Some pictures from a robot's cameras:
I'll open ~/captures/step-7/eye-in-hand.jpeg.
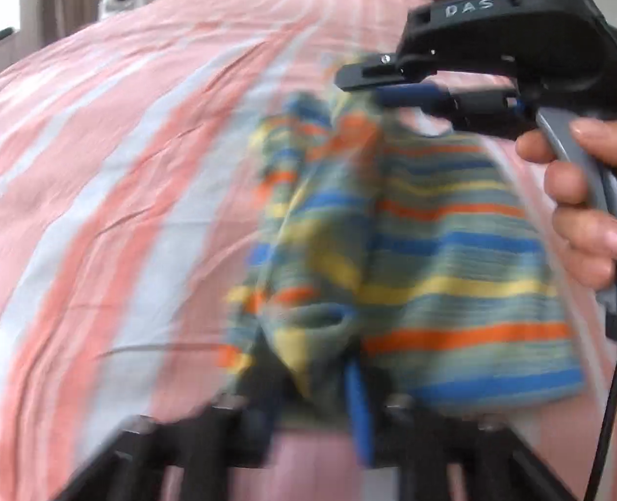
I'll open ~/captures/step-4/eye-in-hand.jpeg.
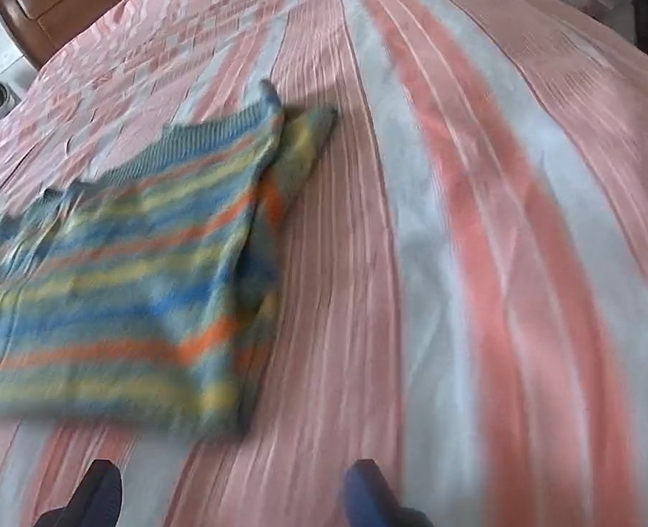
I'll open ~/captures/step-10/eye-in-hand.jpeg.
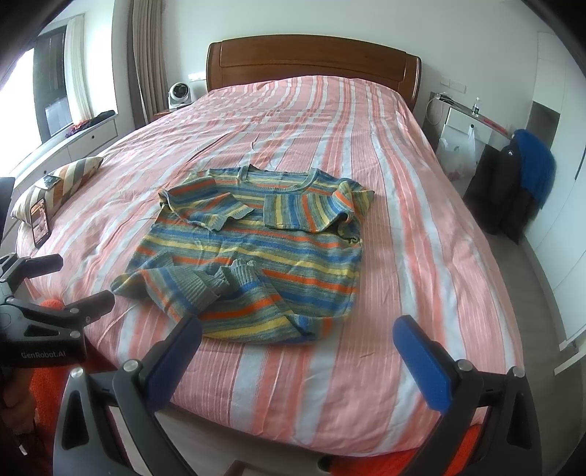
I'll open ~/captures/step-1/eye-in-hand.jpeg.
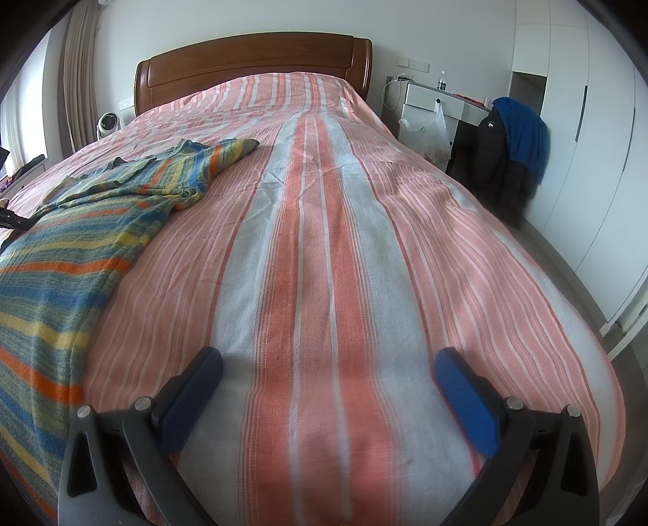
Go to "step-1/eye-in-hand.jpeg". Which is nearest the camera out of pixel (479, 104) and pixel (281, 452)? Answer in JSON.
{"result": "pixel (281, 452)"}
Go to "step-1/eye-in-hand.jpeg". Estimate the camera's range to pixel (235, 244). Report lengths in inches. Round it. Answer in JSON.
{"result_in": 6}
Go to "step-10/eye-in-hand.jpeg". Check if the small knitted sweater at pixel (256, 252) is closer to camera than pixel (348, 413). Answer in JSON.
{"result": false}
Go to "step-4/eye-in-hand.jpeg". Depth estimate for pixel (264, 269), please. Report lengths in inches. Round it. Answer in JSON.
{"result_in": 8}
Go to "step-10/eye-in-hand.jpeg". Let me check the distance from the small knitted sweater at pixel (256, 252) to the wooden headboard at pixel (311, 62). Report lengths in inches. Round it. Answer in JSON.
{"result_in": 71}
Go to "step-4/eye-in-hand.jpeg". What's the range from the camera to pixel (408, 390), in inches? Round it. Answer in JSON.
{"result_in": 6}
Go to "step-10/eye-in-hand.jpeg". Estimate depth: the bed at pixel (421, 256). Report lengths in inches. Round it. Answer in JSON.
{"result_in": 14}
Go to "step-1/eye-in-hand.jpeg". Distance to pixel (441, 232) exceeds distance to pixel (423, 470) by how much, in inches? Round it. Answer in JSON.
{"result_in": 4}
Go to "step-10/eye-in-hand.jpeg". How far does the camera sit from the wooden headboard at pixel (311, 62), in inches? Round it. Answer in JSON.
{"result_in": 52}
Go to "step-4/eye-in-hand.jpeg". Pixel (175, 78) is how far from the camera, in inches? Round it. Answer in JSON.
{"result_in": 22}
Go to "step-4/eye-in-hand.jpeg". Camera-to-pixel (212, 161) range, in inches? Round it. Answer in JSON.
{"result_in": 12}
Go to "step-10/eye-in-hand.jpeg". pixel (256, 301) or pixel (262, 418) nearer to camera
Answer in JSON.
{"result": "pixel (262, 418)"}
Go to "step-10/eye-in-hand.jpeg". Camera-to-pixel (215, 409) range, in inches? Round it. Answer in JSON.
{"result_in": 8}
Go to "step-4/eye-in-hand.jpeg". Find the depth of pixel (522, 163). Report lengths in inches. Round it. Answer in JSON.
{"result_in": 8}
